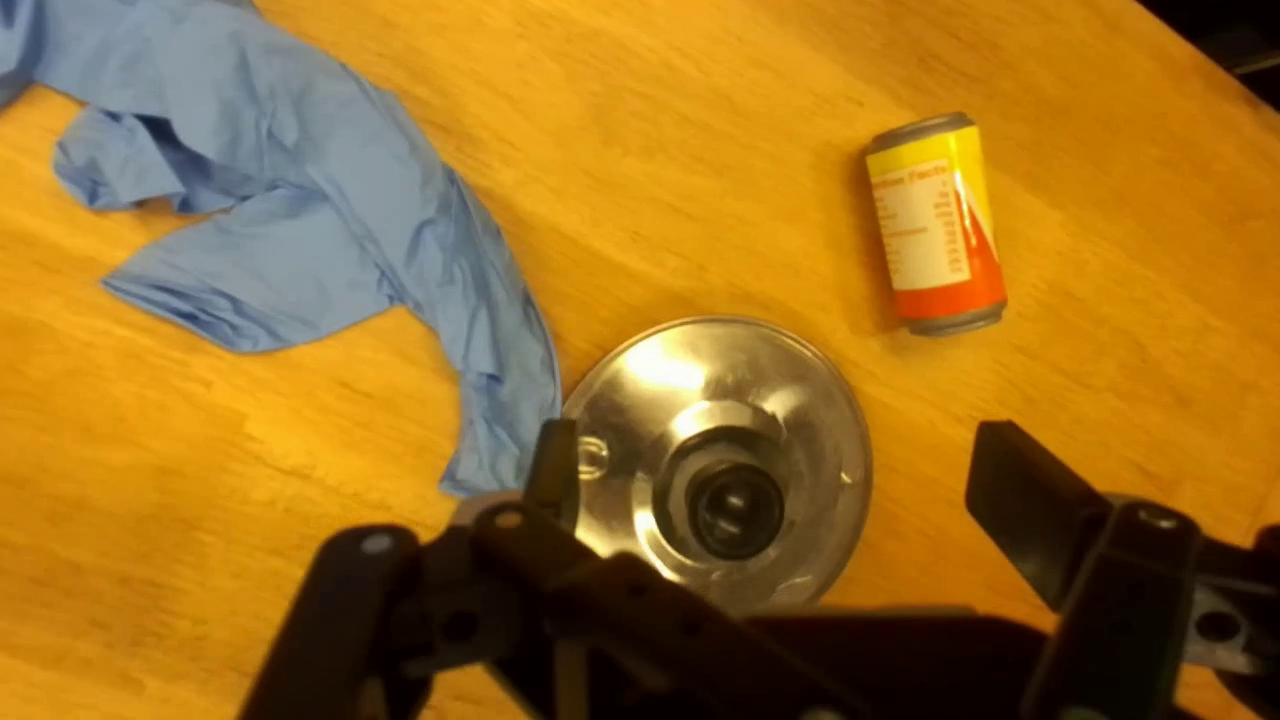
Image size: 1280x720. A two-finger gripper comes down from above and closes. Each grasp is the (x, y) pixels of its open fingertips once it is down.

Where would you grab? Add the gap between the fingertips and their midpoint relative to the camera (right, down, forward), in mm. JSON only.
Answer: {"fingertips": [[801, 265], [1023, 248]], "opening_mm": 70, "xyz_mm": [78, -30, 209]}

